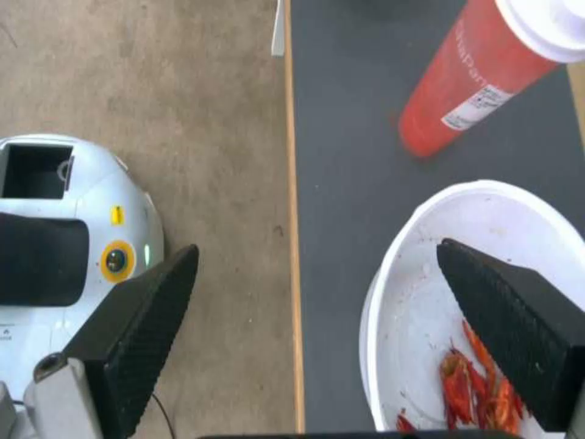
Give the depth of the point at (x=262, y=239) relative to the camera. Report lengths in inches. 44.6 in.
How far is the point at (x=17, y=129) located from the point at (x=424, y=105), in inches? 55.1 in.
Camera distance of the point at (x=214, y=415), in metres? 1.015 m.
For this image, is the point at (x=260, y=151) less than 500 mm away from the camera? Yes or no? No.
